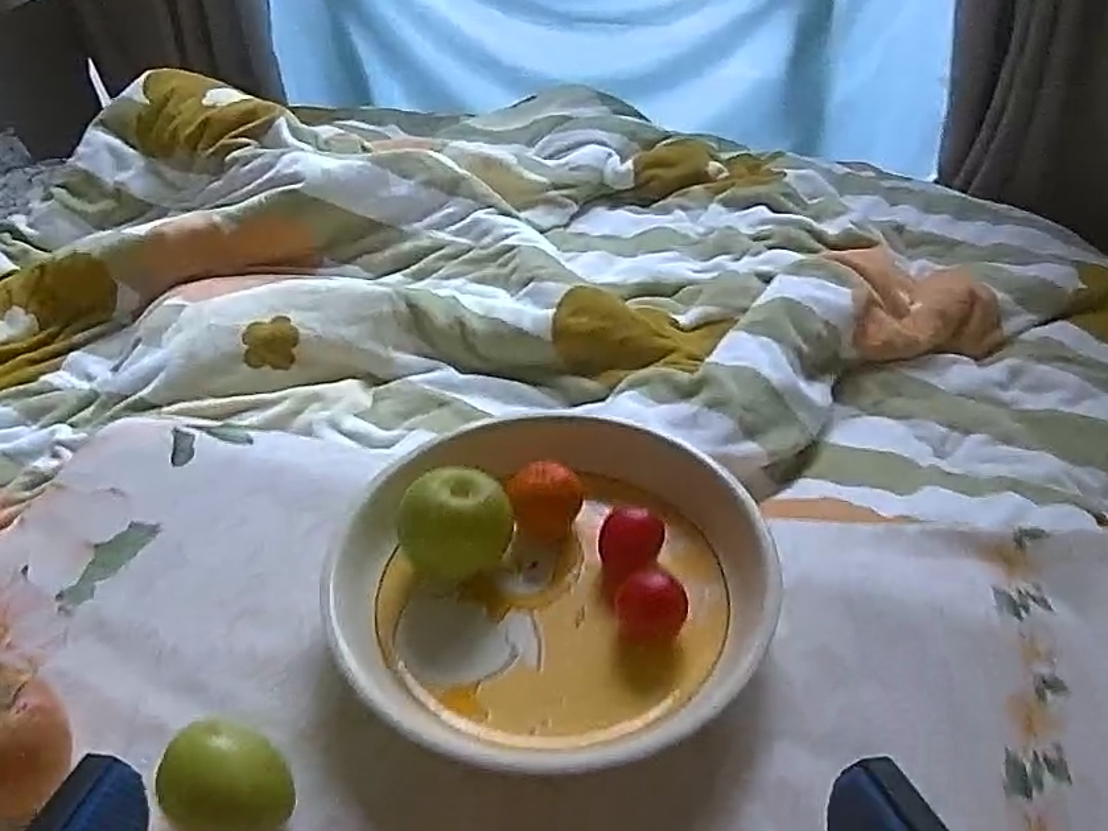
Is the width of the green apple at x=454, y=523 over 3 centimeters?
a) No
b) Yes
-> b
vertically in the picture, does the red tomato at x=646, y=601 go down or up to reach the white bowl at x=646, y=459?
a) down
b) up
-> b
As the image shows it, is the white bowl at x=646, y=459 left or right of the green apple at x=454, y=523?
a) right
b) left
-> a
